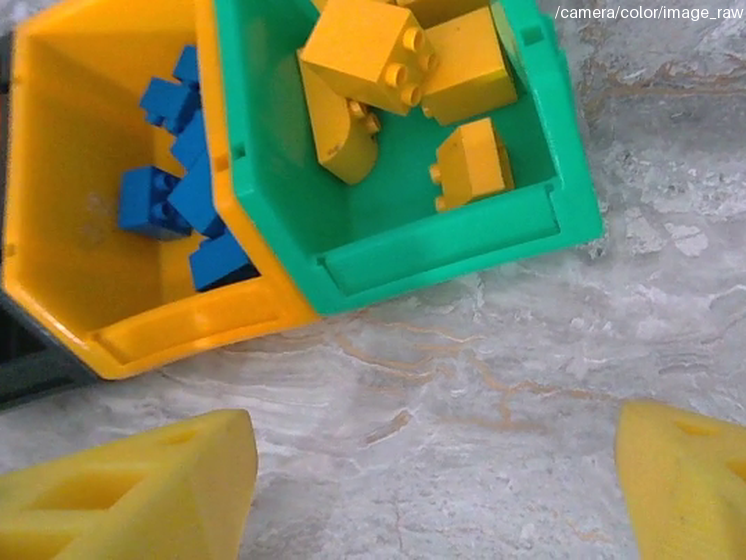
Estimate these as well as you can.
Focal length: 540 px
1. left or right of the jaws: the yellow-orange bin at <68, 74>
left
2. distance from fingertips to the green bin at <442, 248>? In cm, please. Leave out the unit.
11.7
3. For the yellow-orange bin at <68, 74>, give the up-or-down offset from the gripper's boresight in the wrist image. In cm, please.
up 2.5
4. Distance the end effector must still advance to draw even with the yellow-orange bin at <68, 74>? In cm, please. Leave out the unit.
22.1
